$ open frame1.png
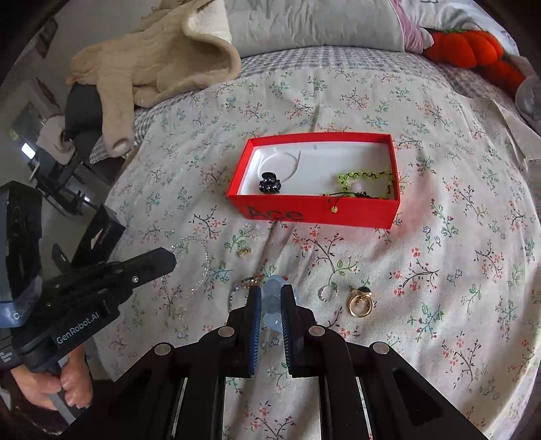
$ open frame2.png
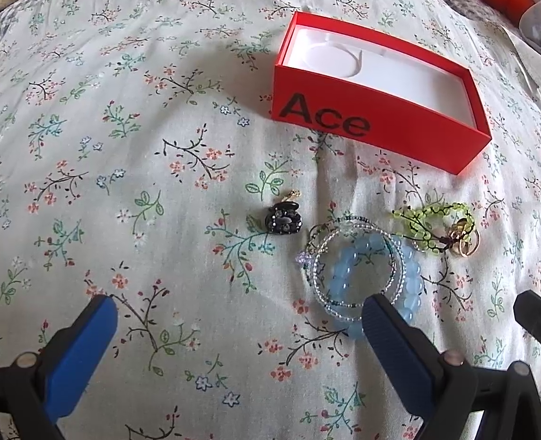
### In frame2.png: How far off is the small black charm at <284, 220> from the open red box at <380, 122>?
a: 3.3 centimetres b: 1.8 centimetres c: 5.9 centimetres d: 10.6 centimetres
d

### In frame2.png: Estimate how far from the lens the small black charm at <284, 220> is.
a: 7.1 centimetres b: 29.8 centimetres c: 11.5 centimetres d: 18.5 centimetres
d

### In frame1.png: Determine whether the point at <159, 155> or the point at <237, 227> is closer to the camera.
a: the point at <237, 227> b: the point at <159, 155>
a

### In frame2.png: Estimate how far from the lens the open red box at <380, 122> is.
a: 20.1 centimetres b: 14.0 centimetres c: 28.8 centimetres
a

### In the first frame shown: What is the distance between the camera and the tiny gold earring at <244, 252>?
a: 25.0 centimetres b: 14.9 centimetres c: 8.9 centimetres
a

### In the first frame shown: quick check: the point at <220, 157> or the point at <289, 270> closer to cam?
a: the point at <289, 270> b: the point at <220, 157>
a

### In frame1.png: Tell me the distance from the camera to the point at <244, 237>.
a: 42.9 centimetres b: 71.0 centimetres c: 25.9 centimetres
c

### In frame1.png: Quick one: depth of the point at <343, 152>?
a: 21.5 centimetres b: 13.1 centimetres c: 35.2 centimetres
a

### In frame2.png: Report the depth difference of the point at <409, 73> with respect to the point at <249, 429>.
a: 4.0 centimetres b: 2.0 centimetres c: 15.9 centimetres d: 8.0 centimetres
d

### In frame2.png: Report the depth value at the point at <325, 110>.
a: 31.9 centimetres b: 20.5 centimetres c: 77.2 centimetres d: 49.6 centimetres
b

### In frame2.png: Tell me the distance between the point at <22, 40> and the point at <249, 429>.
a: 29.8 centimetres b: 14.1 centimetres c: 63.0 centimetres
c

